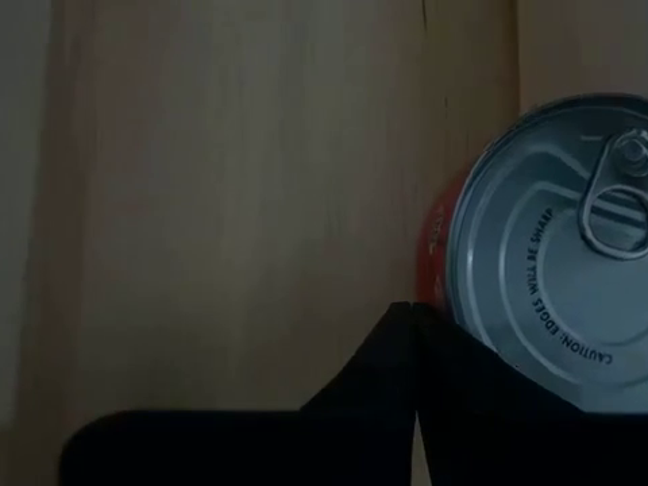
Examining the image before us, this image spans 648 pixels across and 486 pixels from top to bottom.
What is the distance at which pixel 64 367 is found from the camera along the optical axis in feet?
0.40

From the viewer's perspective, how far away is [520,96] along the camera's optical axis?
0.435 ft

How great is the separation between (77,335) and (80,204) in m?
0.04

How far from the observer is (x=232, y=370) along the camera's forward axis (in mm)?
122

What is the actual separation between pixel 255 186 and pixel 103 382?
0.215 ft

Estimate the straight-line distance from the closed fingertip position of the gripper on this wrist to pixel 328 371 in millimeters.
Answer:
30

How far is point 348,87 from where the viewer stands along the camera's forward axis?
131 millimetres

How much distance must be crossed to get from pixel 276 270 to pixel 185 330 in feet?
0.10

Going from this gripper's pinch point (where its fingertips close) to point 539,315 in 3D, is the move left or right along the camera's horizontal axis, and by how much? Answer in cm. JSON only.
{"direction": "right", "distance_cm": 2.7}

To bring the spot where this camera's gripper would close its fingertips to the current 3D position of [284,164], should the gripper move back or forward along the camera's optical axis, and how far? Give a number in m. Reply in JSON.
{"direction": "forward", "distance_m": 0.021}

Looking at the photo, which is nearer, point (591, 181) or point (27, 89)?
point (591, 181)

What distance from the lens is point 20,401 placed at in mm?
120

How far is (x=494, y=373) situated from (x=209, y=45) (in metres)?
0.12

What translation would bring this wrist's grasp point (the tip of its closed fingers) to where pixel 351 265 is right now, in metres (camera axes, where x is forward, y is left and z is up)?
(0.018, 0.013, 0.013)

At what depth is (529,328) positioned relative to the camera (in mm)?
94

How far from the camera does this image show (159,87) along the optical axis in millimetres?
129

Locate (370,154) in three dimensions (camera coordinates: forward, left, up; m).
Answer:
(0.129, -0.014, 0.026)

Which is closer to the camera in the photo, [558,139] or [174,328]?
[558,139]

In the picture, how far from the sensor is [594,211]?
3.83 inches

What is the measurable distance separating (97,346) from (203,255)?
0.04m

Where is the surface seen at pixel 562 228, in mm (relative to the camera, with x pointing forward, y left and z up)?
(97, -55, 3)

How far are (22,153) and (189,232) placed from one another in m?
0.05

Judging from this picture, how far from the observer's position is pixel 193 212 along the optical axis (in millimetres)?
126

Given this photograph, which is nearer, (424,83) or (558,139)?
(558,139)

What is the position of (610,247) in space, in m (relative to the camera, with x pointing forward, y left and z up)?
(0.095, -0.067, -0.001)
